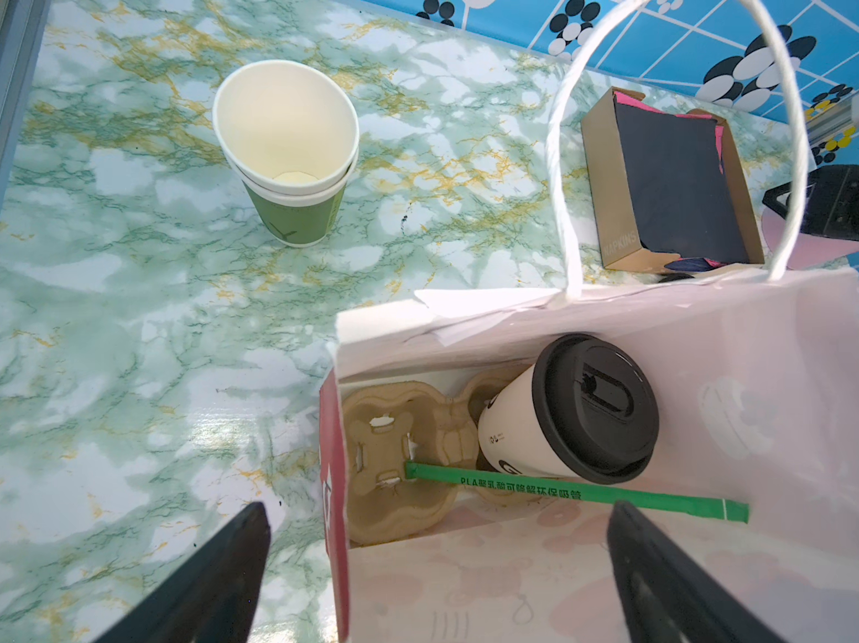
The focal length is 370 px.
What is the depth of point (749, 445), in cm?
19.4
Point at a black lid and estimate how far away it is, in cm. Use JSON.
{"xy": [592, 394], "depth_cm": 22.3}
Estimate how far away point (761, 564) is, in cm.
17.4
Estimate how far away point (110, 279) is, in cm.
29.9
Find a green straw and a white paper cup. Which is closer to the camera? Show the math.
Green straw: pixel (707, 507), depth ~ 20.3 cm
White paper cup: pixel (282, 114), depth ~ 27.4 cm
Depths: 20.3 < 27.4
Closer to the camera: green straw
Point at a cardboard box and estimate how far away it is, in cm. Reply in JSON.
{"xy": [625, 254], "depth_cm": 44.5}
